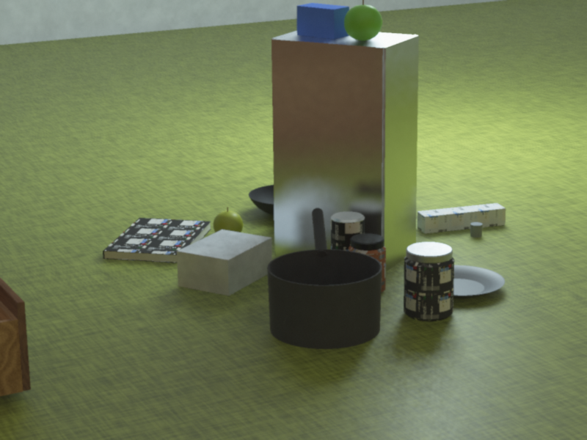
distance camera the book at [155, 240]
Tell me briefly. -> About 2.93 meters.
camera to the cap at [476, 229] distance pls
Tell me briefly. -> Looks like 2.98 meters.
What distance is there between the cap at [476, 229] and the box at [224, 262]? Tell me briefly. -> Around 0.62 meters.
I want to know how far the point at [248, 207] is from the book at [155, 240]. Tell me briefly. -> Looks like 0.35 meters.
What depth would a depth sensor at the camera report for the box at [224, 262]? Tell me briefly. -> It's 2.63 meters away.
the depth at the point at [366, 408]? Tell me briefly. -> 2.15 meters, roughly.
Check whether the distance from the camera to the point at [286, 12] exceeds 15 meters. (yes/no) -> no
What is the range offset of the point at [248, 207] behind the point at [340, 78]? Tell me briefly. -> Looks like 0.53 meters.
